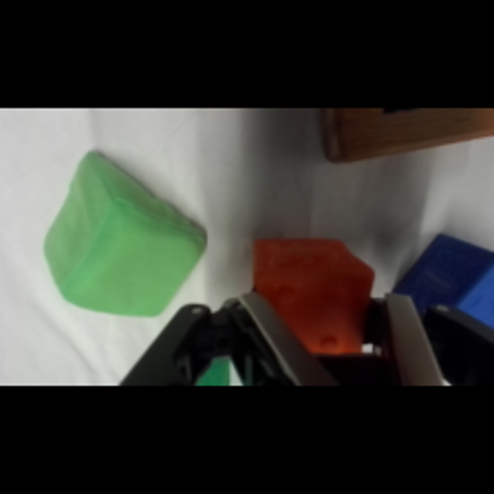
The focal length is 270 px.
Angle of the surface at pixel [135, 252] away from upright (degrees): 57
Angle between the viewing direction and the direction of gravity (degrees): 15
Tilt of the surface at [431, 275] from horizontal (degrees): 88
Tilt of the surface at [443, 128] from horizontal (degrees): 1
